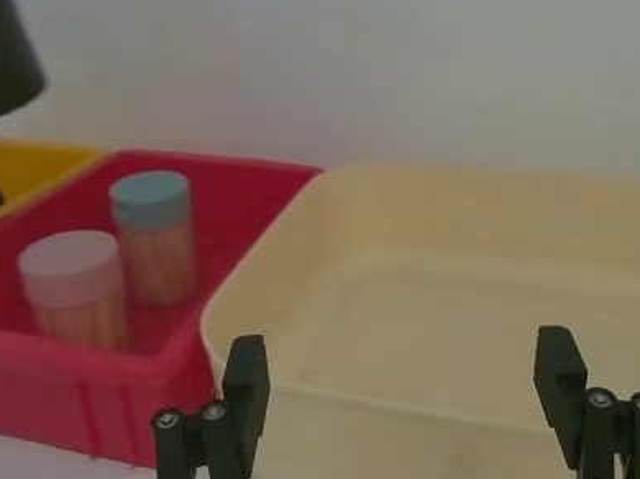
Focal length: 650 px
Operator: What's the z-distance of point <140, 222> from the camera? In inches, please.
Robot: 16.3
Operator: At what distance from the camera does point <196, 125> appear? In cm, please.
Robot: 58.1
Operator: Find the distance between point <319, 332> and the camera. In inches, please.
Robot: 16.8
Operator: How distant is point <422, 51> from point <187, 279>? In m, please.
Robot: 0.242
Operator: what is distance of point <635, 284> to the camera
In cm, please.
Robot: 44.1
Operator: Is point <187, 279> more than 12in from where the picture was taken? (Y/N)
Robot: Y
